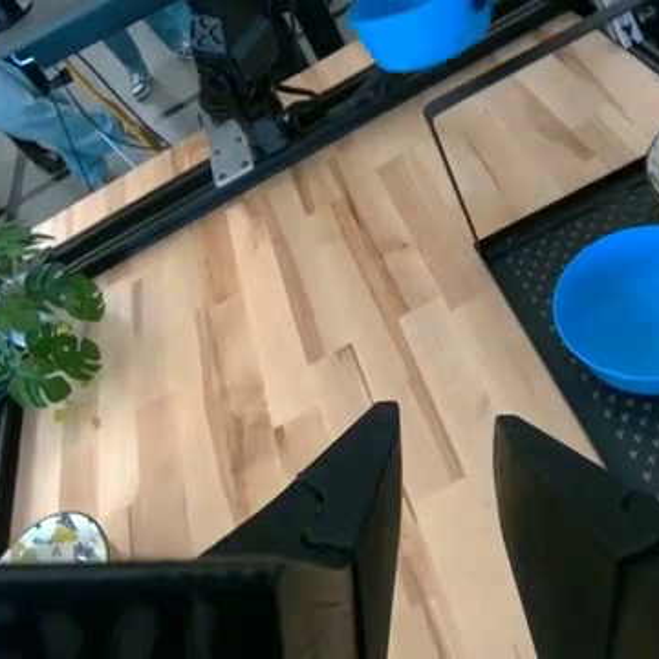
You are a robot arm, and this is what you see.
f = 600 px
- How far do the arm's fingertips sit from the blue mini bowl @ (414, 33)?
- roughly 392mm
